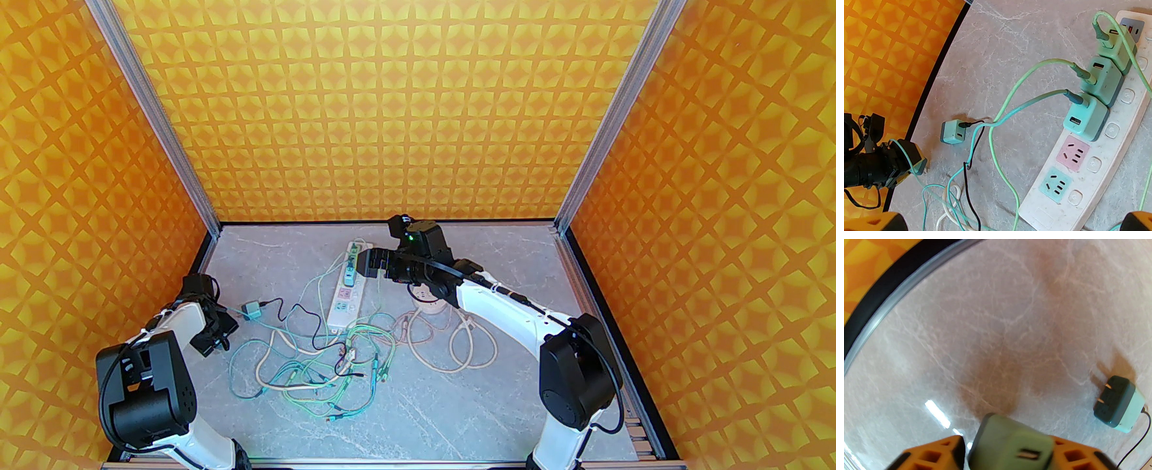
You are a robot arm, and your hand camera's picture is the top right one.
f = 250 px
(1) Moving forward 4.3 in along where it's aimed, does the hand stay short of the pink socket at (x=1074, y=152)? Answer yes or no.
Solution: yes
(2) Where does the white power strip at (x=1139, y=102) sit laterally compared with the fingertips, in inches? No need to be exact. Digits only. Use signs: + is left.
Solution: -6
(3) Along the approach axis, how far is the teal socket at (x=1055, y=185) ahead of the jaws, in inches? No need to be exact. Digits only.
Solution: 6
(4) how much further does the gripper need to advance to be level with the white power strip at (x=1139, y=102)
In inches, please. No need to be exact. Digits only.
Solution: 6
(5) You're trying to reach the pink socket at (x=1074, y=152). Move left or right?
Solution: right
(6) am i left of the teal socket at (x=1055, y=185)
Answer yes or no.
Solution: yes
